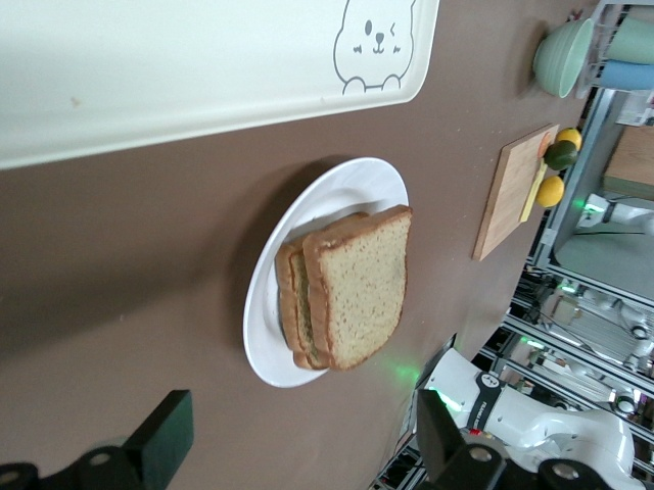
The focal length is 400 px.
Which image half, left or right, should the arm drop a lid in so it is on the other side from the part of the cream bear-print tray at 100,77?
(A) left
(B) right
(B)
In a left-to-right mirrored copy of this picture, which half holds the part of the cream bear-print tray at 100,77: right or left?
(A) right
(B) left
(A)
